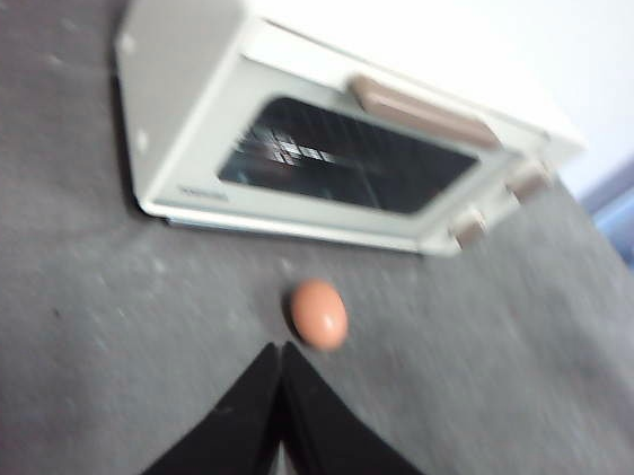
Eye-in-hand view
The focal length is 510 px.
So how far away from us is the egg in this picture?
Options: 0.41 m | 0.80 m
0.41 m
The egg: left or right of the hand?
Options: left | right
right
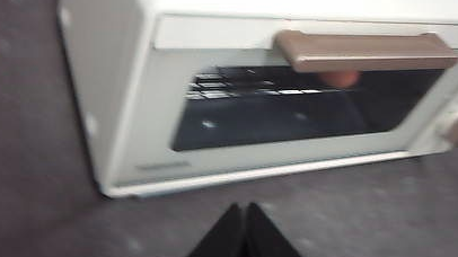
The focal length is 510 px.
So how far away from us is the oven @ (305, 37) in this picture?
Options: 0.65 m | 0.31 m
0.31 m
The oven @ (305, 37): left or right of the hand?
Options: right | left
right
